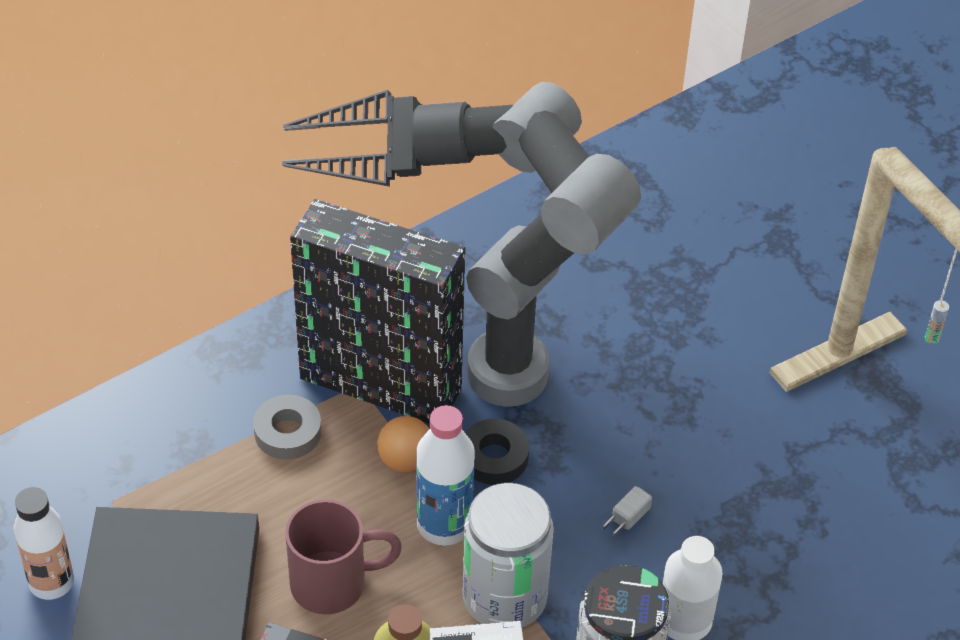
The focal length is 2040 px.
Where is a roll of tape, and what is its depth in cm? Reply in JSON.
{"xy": [289, 441], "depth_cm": 207.4}
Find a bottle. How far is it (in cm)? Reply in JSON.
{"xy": [692, 588], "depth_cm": 189.0}
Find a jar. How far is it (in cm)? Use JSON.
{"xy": [507, 555], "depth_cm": 185.9}
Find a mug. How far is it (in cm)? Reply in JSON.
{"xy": [327, 541], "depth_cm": 199.3}
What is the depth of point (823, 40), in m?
2.51
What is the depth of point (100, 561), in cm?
196.4
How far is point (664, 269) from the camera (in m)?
2.26
